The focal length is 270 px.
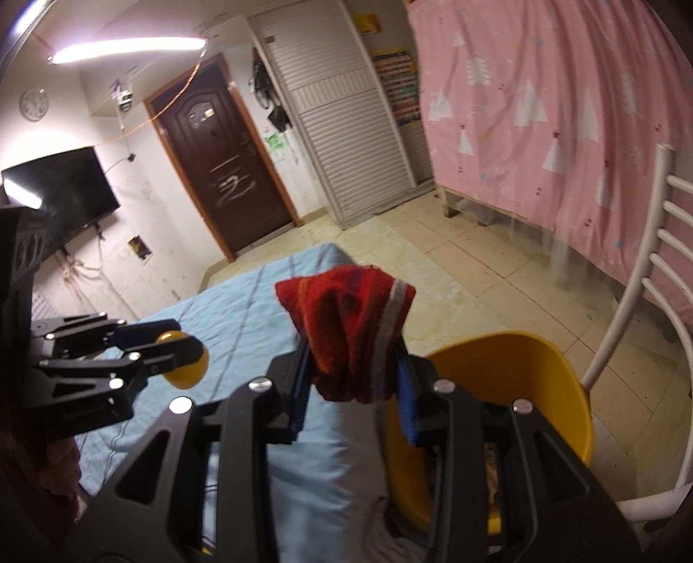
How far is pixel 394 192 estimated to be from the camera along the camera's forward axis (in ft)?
7.159

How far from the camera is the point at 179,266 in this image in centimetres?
205.1

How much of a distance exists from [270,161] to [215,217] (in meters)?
0.799

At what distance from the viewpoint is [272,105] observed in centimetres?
168.6

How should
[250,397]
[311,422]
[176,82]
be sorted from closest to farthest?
[250,397]
[311,422]
[176,82]

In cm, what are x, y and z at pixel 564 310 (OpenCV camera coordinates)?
(90.8, 16.0, 85.8)

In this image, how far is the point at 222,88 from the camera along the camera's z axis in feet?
6.226

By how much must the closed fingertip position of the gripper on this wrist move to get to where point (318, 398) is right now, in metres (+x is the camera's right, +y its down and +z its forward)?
(-0.025, 0.056, 0.052)

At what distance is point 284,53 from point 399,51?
947 millimetres

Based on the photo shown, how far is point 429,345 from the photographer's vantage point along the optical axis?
3.423 ft

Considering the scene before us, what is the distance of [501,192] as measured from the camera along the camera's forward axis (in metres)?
1.131

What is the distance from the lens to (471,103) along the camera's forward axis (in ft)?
3.416

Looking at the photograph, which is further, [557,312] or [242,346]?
[557,312]

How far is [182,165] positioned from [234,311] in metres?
2.578

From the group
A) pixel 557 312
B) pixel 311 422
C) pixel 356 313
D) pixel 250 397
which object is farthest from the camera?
pixel 557 312

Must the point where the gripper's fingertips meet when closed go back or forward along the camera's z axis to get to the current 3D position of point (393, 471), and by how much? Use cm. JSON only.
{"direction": "forward", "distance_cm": 7.1}

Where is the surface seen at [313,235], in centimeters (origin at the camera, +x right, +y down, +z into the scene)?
(-33.1, -33.6, 235.6)

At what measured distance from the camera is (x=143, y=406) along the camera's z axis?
8.83 inches

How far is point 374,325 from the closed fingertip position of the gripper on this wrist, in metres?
0.033

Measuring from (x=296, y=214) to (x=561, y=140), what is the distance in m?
2.368

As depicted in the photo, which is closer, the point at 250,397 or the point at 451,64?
the point at 250,397

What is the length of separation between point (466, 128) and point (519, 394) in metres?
1.323

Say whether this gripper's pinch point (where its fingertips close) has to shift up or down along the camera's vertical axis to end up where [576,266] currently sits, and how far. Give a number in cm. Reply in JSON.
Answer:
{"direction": "up", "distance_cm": 6.3}

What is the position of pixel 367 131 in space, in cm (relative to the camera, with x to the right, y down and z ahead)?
(13.2, -110.2, 187.1)

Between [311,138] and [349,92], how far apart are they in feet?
1.540

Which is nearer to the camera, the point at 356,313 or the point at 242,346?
the point at 356,313

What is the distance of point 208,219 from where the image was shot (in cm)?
236.8
